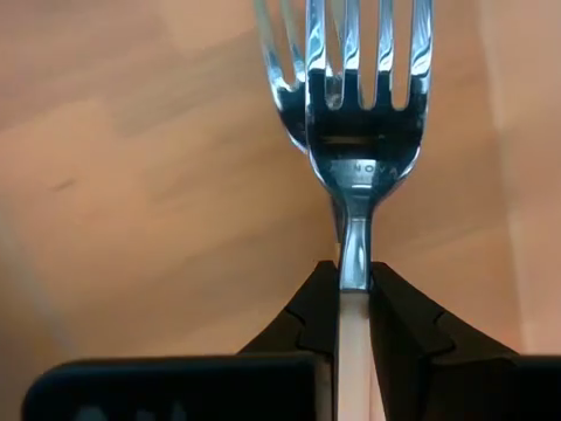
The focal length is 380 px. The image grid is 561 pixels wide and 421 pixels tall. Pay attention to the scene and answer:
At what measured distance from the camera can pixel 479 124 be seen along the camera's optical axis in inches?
4.72

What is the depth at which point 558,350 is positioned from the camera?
0.14m

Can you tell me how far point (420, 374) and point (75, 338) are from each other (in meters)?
0.13

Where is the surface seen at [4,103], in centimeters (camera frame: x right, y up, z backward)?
(-8.7, 3.4, -12.8)

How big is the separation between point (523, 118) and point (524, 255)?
0.163 ft

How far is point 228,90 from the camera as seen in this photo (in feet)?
0.40

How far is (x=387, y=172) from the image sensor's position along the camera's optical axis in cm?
9.8

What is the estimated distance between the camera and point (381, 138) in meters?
0.10

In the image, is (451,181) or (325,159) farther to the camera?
(451,181)

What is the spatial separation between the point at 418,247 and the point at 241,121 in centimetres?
7.6

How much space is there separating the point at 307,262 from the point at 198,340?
2.07 inches

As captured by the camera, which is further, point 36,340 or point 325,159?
point 36,340

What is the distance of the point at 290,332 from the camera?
0.214 feet

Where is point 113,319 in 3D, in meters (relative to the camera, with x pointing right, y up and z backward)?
(-0.061, -0.041, -0.146)

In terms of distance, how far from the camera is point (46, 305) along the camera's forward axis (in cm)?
14.6

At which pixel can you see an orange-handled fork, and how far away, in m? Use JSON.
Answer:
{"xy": [364, 129], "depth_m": 0.099}

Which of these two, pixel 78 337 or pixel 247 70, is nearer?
pixel 247 70

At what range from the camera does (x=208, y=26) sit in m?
0.12
